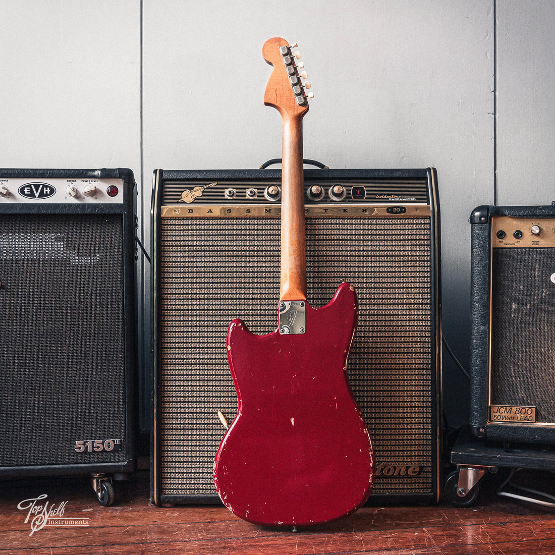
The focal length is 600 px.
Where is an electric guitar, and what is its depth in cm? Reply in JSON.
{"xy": [293, 370], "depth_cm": 117.6}
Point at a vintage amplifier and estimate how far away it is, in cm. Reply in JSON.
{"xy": [245, 287], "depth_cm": 129.4}
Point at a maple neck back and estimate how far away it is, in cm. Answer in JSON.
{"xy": [290, 166], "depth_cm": 126.4}
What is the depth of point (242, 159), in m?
1.606
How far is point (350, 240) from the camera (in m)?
1.295
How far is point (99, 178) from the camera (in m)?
1.273
